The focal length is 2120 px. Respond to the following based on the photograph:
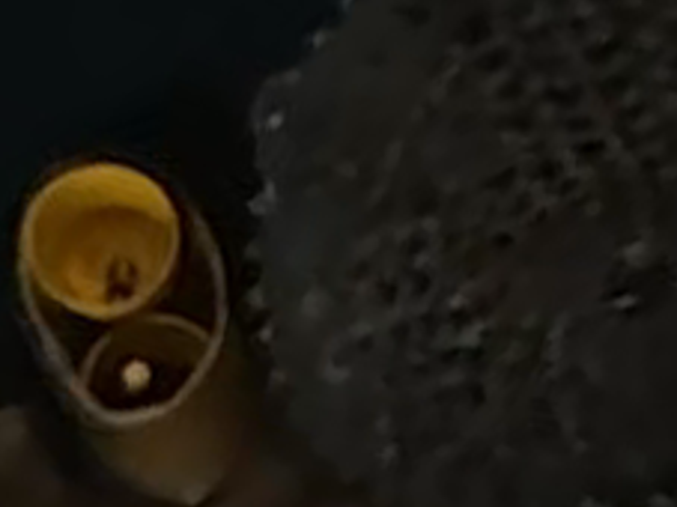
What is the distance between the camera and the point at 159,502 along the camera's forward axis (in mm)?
650

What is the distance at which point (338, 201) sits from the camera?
589mm

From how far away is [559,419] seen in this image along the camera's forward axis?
60.9 centimetres

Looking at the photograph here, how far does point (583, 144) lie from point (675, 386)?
7.9 centimetres

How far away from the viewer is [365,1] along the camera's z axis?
1.878ft

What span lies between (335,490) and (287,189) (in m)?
0.10

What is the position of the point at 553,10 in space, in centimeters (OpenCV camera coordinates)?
(5.8, -6.6, 58.0)

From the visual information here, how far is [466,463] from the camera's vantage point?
62.7 cm

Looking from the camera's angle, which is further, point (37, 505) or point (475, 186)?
point (37, 505)

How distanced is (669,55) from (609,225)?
5.1 centimetres

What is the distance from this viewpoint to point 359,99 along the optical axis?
22.84 inches

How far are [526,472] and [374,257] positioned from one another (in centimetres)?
8.5

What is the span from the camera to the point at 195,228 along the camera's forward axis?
1.976 ft

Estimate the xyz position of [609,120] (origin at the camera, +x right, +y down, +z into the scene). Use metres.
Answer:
(0.073, -0.036, 0.573)

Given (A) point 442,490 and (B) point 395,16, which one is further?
(A) point 442,490

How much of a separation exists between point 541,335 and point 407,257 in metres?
0.04

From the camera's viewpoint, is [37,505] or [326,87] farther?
[37,505]

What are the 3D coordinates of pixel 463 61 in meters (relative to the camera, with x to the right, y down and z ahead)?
(0.034, -0.052, 0.580)

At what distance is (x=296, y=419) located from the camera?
62.5cm

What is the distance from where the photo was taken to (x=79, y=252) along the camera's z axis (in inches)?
25.38

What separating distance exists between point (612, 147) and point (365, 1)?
0.08 metres
